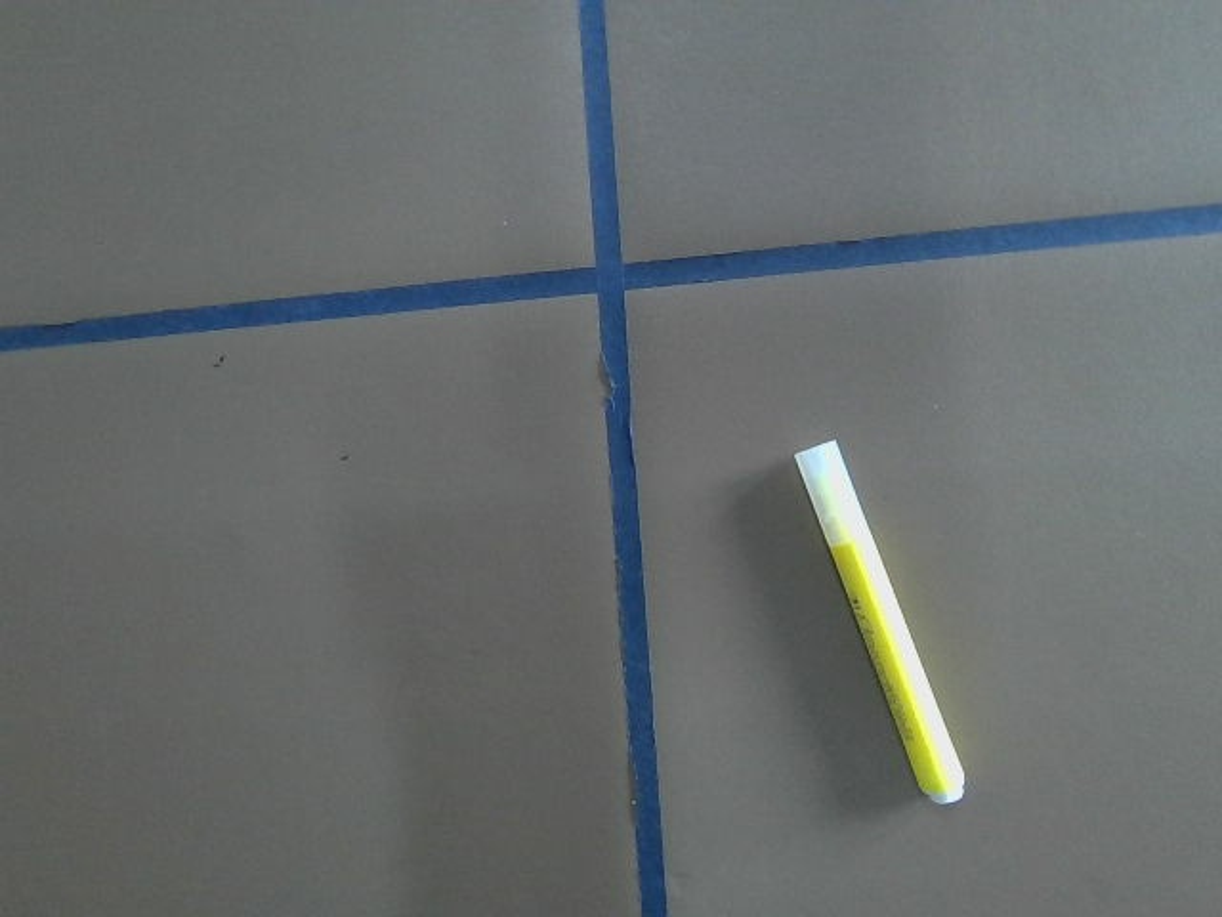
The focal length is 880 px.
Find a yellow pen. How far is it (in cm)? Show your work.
Pixel: (829, 486)
Edge pixels: (815, 448), (949, 801)
Size in pixels = √((949 - 815)² + (801 - 448)²) = 378 px
True size ≈ 13.4 cm
Distance from the camera = focal length · true size / size in pixels = 880 · 13.4 / 378 = 31.2 cm
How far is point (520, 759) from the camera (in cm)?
33.9
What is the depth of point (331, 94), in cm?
35.0
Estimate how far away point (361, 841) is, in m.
0.346
